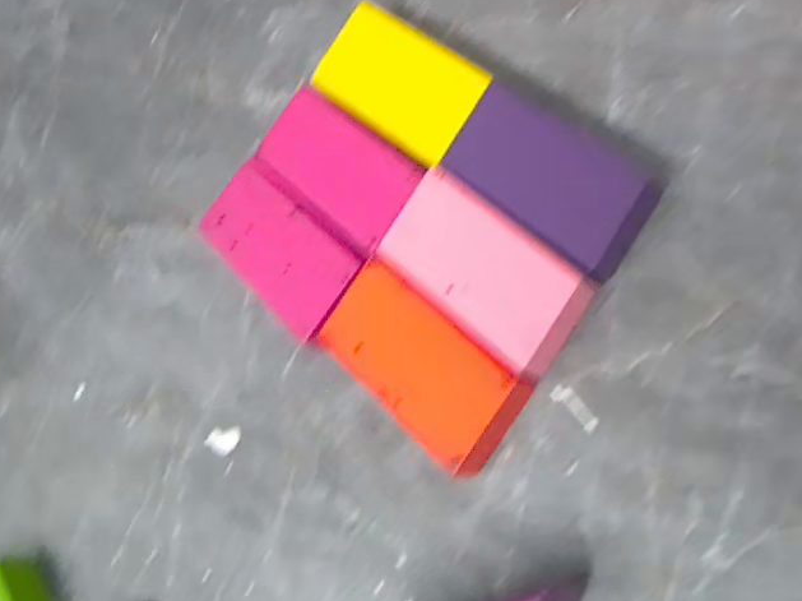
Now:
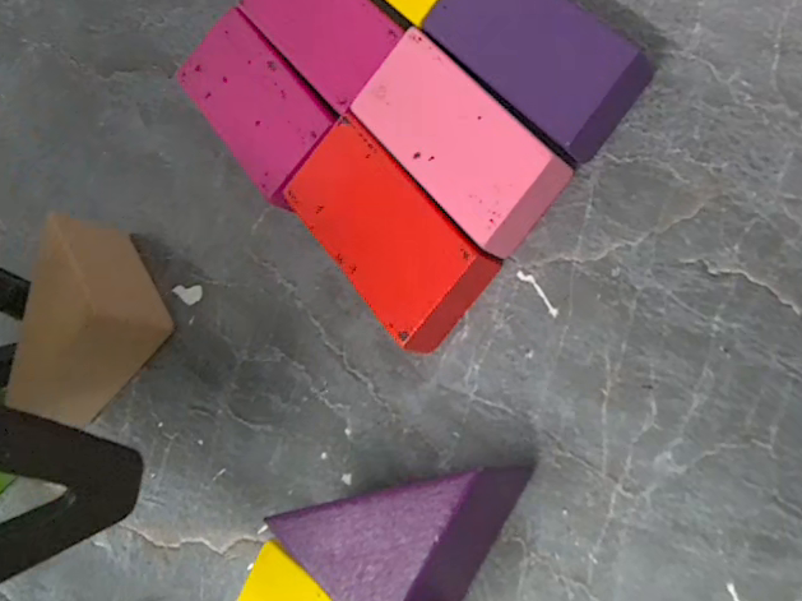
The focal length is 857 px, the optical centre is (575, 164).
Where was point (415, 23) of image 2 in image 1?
[435, 162]
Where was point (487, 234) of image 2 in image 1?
[525, 357]
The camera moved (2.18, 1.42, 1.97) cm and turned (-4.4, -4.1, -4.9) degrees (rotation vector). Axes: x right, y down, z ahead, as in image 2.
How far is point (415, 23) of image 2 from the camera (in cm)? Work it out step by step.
Match in image 1: (435, 162)
Lens distortion: small, but non-square pixels can throw off triangulation
Depth by eye ~ 24.1 cm
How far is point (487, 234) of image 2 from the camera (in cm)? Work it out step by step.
Match in image 1: (525, 357)
Lens distortion: small, but non-square pixels can throw off triangulation
Depth by eye ~ 21.5 cm
